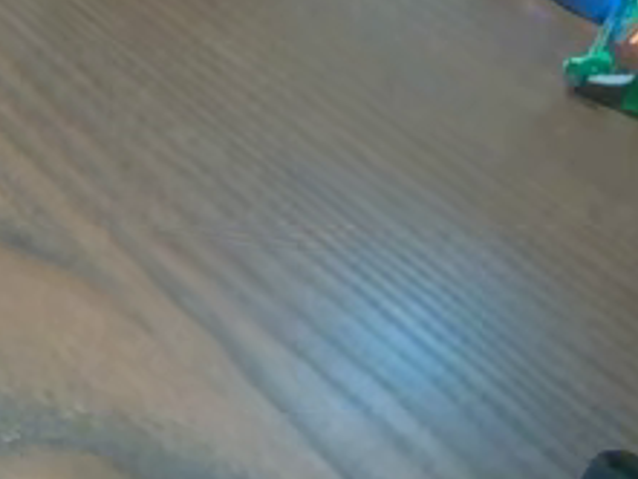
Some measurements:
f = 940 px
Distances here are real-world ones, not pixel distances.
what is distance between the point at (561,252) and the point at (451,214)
Around 3.0 centimeters, point to point.
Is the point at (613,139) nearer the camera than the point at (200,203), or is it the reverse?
I'd say the point at (200,203).
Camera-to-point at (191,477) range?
It's 20.6 centimeters away.
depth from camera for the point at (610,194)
Approximately 28.5 centimeters.
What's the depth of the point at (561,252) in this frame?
Estimated at 26.9 centimeters.
